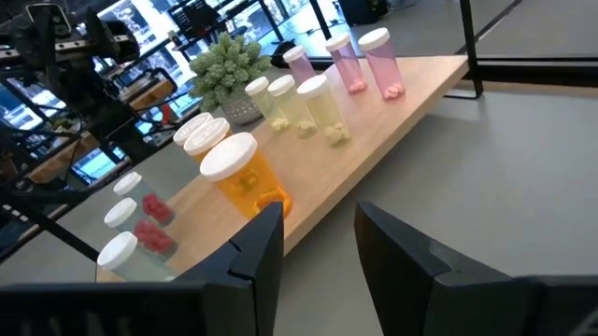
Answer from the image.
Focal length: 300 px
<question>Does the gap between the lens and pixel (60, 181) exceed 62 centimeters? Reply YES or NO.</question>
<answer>YES</answer>
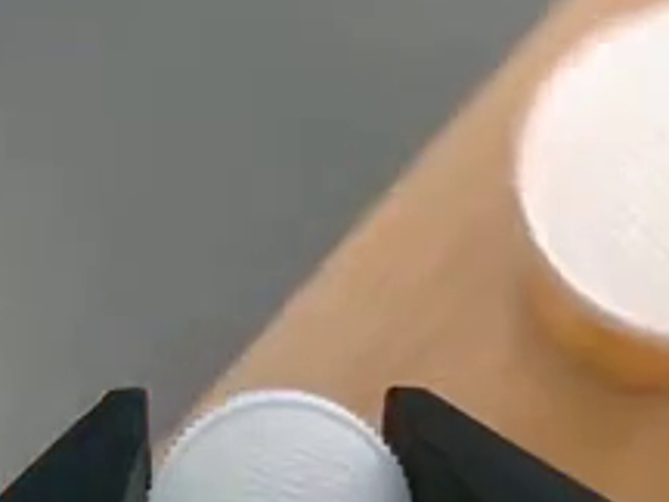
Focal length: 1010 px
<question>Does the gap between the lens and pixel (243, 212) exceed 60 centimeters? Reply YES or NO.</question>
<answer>NO</answer>
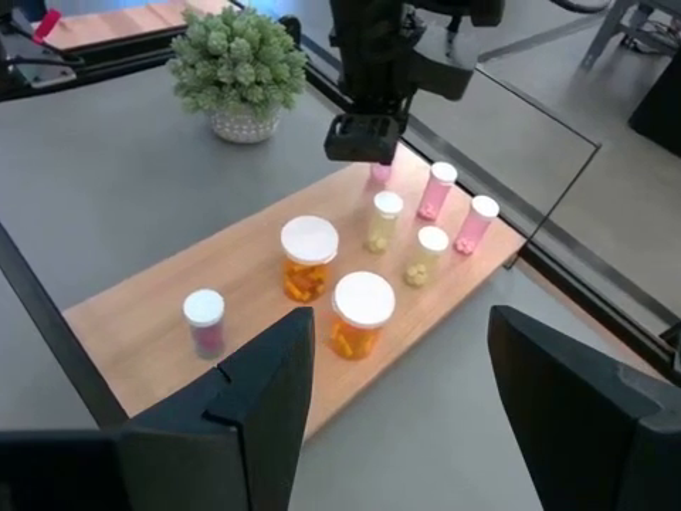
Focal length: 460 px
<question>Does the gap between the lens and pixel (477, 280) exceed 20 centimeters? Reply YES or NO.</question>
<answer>YES</answer>
